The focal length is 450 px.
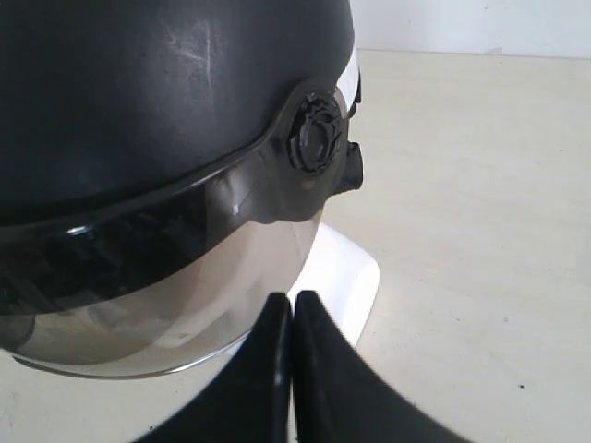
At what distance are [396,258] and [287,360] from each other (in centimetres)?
38.6

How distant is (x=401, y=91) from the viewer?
616 mm

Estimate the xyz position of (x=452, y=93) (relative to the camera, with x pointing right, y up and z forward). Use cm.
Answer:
(20.2, 14.0, 58.6)

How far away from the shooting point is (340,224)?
20.02 inches

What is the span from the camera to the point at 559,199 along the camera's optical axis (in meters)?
0.45

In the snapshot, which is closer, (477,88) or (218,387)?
(218,387)

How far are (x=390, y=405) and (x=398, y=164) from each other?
0.49m

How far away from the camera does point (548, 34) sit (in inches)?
21.80

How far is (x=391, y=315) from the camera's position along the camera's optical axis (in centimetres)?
42.7

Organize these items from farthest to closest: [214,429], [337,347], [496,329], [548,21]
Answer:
[548,21] → [496,329] → [337,347] → [214,429]

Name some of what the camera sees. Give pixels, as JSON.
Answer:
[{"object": "helmet", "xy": [166, 93]}]

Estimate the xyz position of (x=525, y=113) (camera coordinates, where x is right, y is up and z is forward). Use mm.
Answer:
(267, 103, 530)

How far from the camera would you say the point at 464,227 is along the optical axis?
18.19 inches

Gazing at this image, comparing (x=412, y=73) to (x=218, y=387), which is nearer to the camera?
(x=218, y=387)

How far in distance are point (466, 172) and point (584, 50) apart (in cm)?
22.0

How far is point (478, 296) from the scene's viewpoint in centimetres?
41.4

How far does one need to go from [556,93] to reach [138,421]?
0.57 meters

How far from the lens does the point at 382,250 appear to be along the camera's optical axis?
0.47 metres
